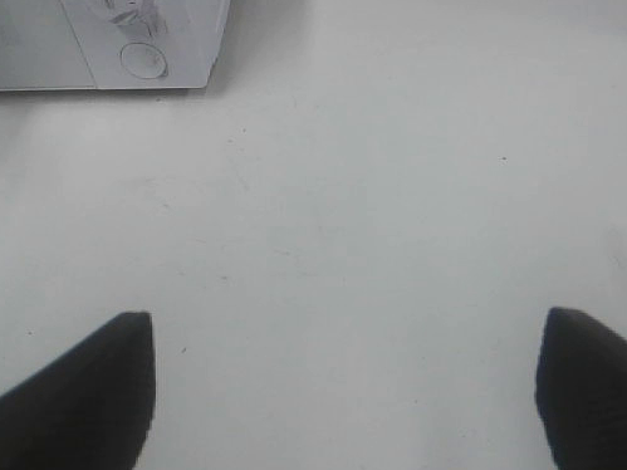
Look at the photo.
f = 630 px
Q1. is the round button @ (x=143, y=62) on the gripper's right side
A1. no

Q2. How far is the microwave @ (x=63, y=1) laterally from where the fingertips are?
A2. left: 19.9 centimetres

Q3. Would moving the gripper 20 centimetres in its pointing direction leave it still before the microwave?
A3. yes

